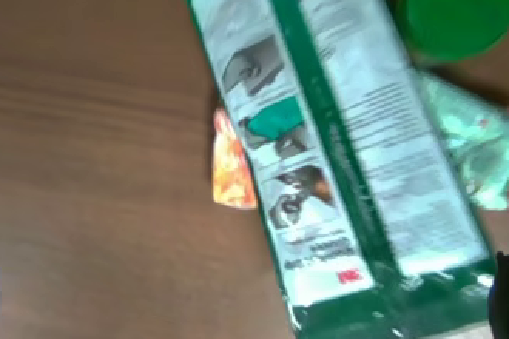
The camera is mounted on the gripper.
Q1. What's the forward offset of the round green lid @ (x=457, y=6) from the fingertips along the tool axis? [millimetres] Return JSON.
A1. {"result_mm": 234}

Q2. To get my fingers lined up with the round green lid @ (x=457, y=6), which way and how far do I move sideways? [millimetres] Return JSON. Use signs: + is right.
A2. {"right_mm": 138}

